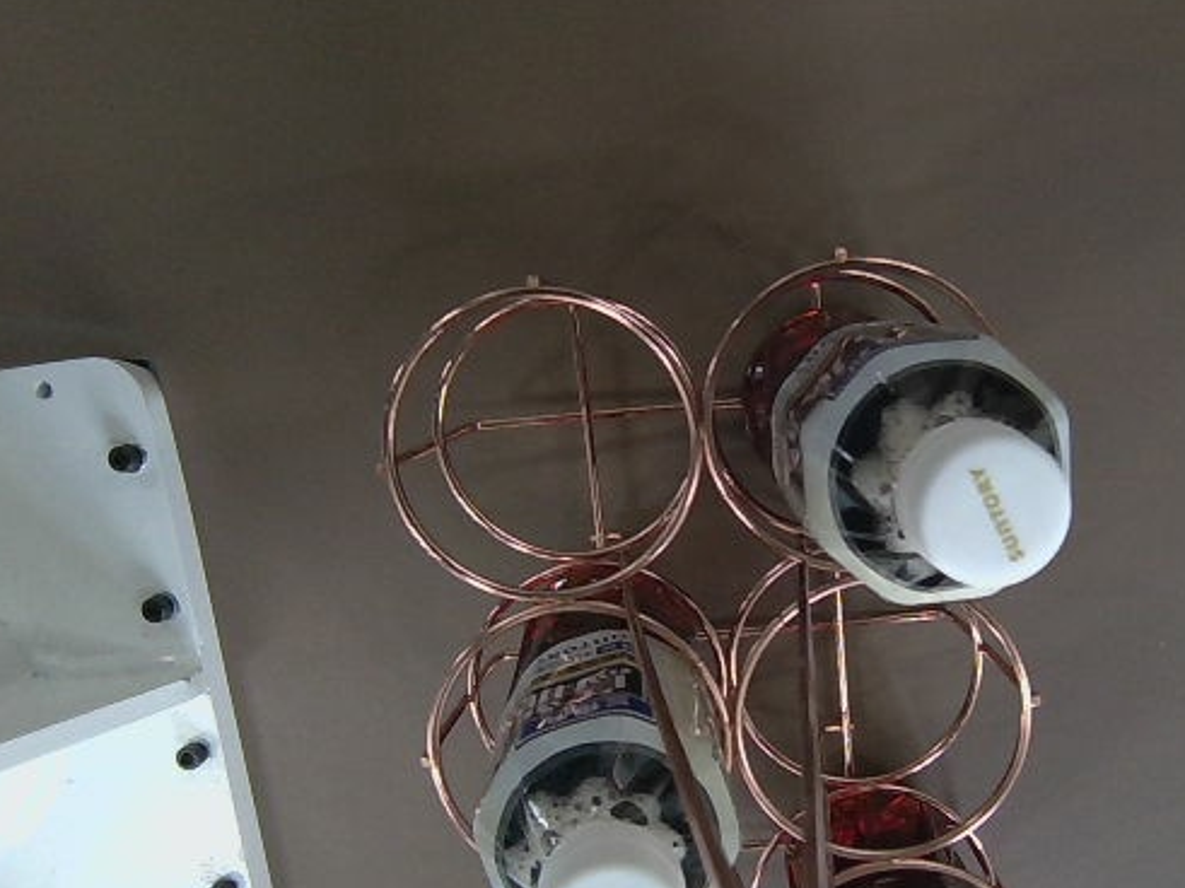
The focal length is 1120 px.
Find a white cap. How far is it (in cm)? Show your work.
Pixel: (983, 500)
Opposite edges: (913, 451), (1054, 556)
Size in the image = √((1054 - 913)² + (556 - 451)²) = 176 px
Physical size ≈ 3.8 cm
Depth = focal length · physical size / size in the image = 1120 · 3.8 / 176 = 24.2 cm
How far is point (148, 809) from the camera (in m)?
0.465
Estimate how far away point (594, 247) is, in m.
0.421
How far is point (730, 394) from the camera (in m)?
0.426
